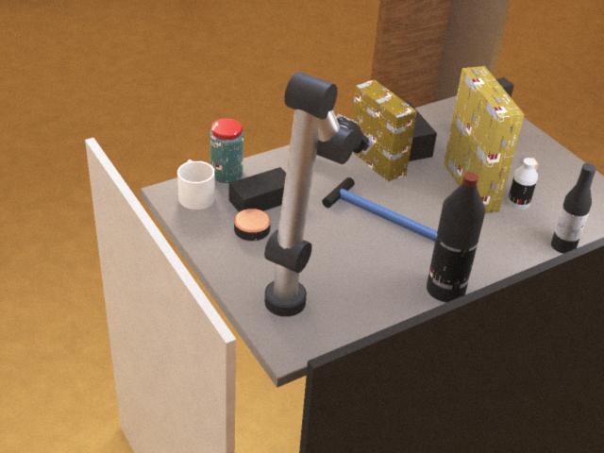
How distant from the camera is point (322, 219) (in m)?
2.118

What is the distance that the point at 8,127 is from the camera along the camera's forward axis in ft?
12.731

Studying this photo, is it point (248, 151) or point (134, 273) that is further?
point (248, 151)

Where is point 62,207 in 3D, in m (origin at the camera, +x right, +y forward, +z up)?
(-0.947, 3.485, 0.077)

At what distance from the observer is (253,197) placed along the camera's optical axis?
6.832 ft

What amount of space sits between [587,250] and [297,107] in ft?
2.270

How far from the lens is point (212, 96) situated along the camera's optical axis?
4.172 meters

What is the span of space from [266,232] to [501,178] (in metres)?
0.578

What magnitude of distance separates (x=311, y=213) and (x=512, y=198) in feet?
1.652

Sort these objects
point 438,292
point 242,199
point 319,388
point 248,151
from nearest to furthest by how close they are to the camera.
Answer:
point 319,388
point 438,292
point 242,199
point 248,151

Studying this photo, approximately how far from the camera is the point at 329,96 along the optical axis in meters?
1.594

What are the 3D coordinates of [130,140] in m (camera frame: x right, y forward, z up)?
(-0.752, 3.862, 0.379)

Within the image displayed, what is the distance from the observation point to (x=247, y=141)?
12.819 feet

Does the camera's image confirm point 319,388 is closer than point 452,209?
Yes

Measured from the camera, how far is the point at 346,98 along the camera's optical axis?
13.869ft

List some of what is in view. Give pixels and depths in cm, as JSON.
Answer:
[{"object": "jar", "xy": [226, 150], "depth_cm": 213.4}, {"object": "box", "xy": [259, 191], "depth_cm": 209.9}]

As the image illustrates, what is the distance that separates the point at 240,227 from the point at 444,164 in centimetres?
61.7

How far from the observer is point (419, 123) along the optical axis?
2.326 m
